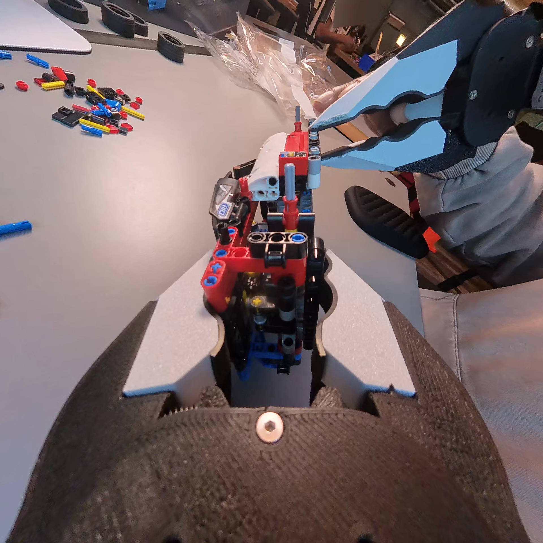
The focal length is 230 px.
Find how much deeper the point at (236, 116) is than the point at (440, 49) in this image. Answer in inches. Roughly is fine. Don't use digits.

ten inches

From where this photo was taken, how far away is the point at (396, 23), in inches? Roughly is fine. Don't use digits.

one hundred thirty-four inches

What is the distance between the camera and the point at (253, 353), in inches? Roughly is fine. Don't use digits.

five inches

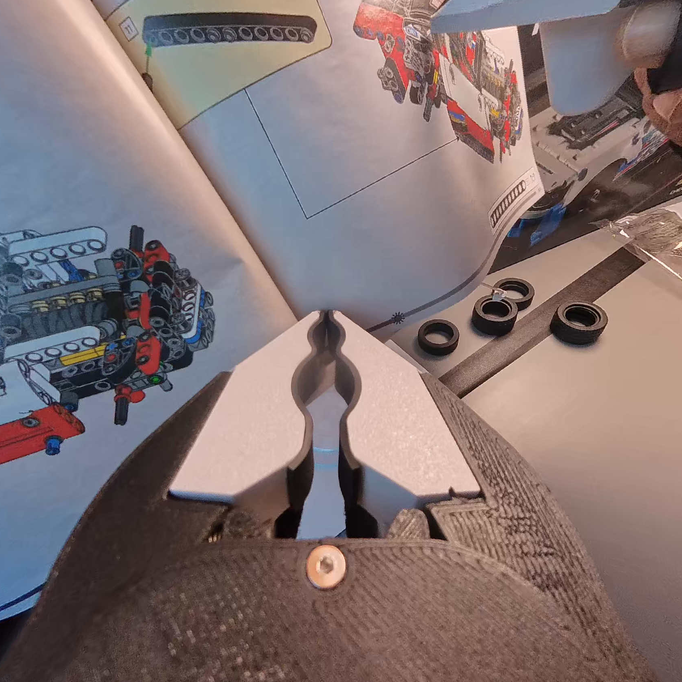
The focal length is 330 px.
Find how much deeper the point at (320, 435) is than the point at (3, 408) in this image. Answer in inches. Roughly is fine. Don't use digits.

eight inches

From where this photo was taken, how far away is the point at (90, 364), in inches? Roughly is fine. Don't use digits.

four inches

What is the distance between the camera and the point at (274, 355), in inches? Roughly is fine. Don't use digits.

four inches

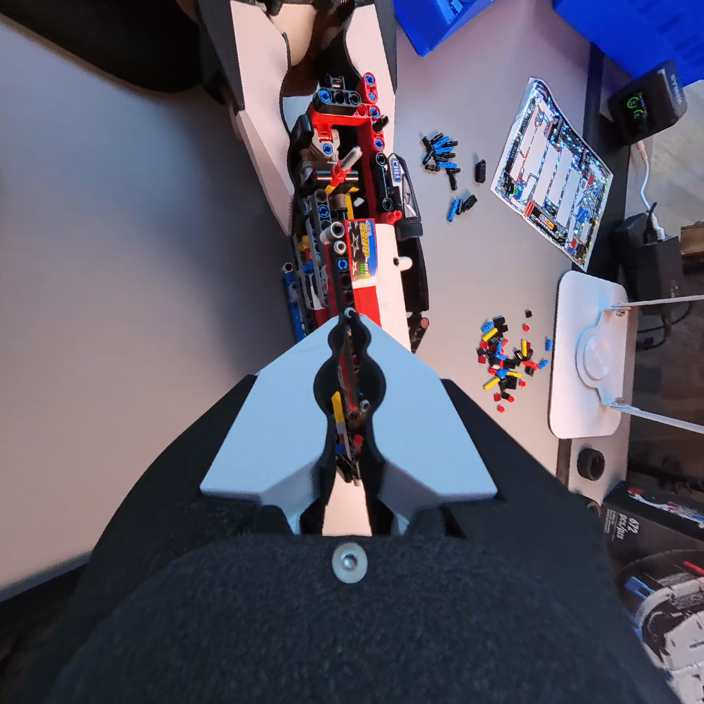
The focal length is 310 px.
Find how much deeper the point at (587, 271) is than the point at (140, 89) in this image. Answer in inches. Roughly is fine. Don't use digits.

nine inches

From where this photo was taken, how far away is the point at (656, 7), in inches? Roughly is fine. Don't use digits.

fourteen inches

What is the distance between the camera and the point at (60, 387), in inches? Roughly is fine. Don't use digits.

eight inches

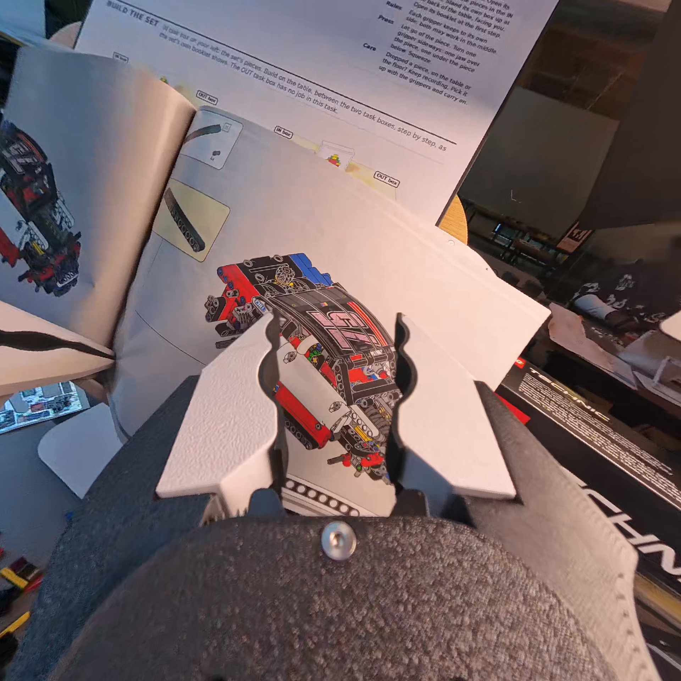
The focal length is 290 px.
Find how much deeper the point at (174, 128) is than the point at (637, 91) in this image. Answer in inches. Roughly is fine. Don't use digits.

two inches

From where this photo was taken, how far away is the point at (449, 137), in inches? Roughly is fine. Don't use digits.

six inches

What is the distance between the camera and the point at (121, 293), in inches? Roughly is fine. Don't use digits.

eight inches

